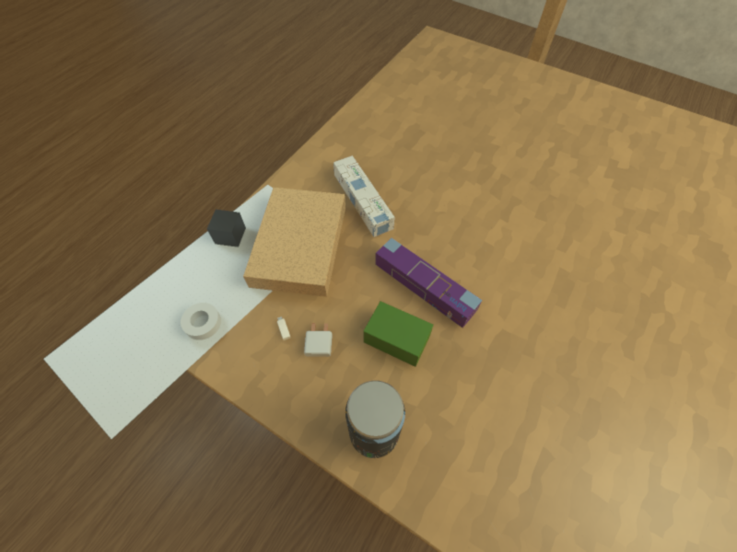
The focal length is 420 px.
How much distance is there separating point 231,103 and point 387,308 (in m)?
1.808

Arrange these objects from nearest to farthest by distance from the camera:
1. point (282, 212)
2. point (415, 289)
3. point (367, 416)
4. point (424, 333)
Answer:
point (367, 416)
point (424, 333)
point (415, 289)
point (282, 212)

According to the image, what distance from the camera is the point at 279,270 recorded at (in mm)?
756

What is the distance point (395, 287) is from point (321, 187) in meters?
0.296

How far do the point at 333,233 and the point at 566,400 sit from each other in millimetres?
495

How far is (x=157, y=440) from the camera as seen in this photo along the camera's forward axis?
1263 mm

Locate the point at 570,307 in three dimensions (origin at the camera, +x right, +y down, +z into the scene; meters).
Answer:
(0.368, 0.058, 0.764)

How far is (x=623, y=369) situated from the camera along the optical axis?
704 mm

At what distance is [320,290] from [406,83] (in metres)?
0.672

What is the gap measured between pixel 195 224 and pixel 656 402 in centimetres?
159.6

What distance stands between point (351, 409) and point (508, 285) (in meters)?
0.416

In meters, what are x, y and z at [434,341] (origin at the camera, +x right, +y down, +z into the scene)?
(0.115, 0.115, 0.730)

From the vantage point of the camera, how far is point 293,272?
2.474ft

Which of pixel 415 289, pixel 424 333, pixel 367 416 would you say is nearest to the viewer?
pixel 367 416

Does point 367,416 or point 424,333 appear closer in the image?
point 367,416

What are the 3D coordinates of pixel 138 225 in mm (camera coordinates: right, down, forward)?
(-926, -202, 1690)

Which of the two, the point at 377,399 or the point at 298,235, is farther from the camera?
the point at 298,235

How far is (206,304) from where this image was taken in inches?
29.40

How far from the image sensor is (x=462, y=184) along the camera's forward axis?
0.923 m

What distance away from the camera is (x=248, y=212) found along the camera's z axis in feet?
2.892

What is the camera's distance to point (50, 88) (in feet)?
7.077

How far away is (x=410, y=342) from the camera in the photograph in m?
0.677

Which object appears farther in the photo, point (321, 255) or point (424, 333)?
point (321, 255)
